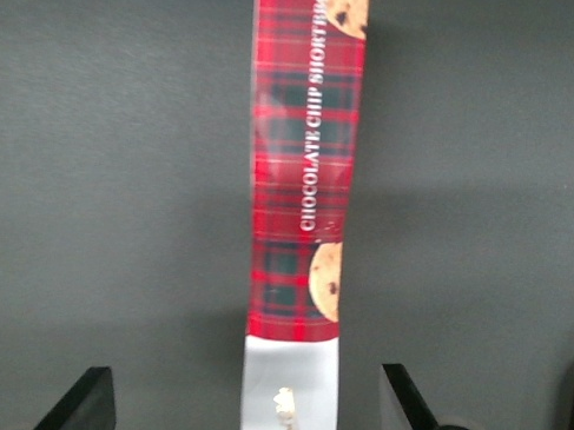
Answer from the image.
Q1. camera to the spot at (515, 33) distance pls
A. 25.6 centimetres
B. 13.4 centimetres
C. 3.6 centimetres
D. 7.0 centimetres
A1. A. 25.6 centimetres

Q2. What's the distance to the spot at (466, 345) from the camera position?
A. 50.8 centimetres
B. 28.2 centimetres
A2. B. 28.2 centimetres

Q3. distance from camera to the spot at (331, 166)?
A. 8.9 centimetres
B. 16.9 centimetres
C. 32.4 centimetres
A3. B. 16.9 centimetres

Q4. Now determine: the spot at (382, 235) or the spot at (307, 6), which is farther from the camera?
A. the spot at (382, 235)
B. the spot at (307, 6)
A4. A. the spot at (382, 235)

Q5. What is the distance between the spot at (307, 6) and the spot at (466, 345), measured point to point?
A. 22.2 centimetres
B. 46.1 centimetres
A5. A. 22.2 centimetres

